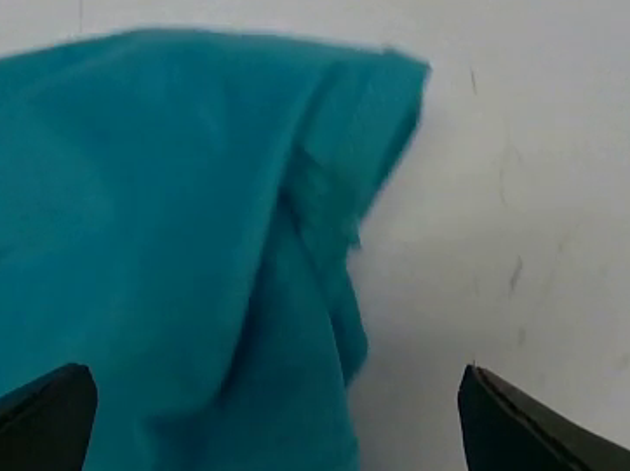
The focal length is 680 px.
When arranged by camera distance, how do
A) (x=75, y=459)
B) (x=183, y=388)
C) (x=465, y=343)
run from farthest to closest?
(x=465, y=343), (x=183, y=388), (x=75, y=459)

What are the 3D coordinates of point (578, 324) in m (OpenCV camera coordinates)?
(0.110, 0.037, 0.283)

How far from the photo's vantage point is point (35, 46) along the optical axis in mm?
260

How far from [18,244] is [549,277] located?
0.679 feet

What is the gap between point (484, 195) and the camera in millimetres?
278

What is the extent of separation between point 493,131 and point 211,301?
0.430 ft

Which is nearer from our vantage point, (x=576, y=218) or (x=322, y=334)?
(x=322, y=334)

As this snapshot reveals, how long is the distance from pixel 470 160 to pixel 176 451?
16.0 cm

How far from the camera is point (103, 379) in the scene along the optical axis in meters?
0.244

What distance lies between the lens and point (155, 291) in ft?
0.809

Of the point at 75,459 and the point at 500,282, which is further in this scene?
the point at 500,282

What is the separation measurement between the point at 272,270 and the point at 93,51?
10.5 centimetres

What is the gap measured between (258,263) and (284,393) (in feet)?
0.161

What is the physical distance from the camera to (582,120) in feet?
0.922

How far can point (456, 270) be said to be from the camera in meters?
0.278

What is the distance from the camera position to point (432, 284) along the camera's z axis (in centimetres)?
27.7

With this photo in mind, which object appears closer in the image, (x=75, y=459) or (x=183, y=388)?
(x=75, y=459)

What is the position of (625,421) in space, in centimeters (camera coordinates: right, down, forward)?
(13.3, 8.0, 28.6)

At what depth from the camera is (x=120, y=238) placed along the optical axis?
0.249 m

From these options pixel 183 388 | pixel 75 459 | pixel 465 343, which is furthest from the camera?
pixel 465 343

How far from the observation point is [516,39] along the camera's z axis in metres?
0.278

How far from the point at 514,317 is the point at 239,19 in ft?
0.527

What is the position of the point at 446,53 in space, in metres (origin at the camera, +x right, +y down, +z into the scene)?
(0.051, -0.071, 0.275)
